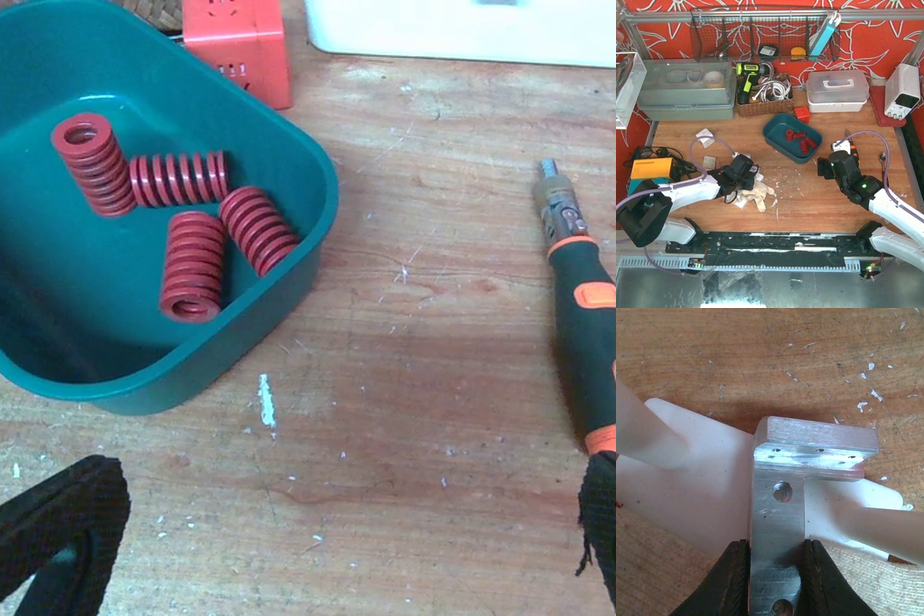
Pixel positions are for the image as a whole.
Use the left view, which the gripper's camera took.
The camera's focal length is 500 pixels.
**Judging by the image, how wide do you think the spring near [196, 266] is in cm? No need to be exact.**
My estimate is 3 cm.

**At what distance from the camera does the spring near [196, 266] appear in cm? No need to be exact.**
Estimated at 24 cm.

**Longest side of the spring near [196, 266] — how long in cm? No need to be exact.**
I'd guess 6 cm.

